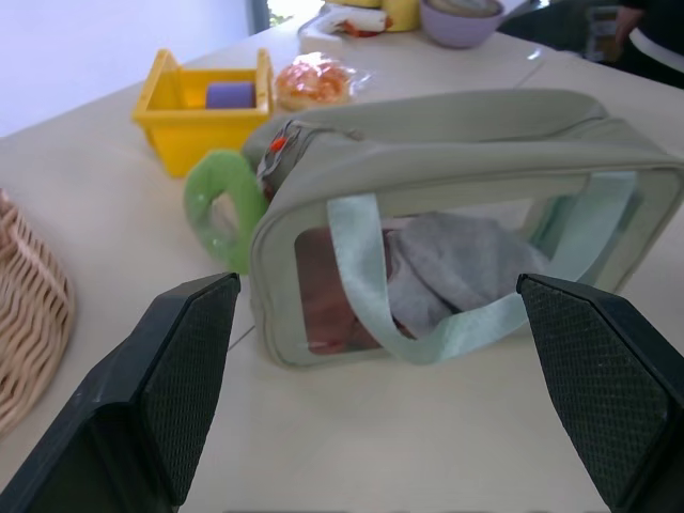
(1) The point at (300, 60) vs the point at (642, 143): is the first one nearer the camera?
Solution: Nope.
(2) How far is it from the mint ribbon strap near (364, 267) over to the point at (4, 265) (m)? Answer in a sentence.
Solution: That's roughly 0.225 meters.
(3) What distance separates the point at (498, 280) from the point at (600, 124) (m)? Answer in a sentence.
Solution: The distance is about 0.111 meters.
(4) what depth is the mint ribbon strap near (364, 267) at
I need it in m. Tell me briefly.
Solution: Looks like 0.205 meters.
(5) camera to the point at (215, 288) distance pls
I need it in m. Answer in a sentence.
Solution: I'd estimate 0.088 meters.
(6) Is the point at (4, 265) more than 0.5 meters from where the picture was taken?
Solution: Nope.
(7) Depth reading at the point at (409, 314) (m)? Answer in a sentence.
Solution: The point at (409, 314) sits about 0.279 meters away.
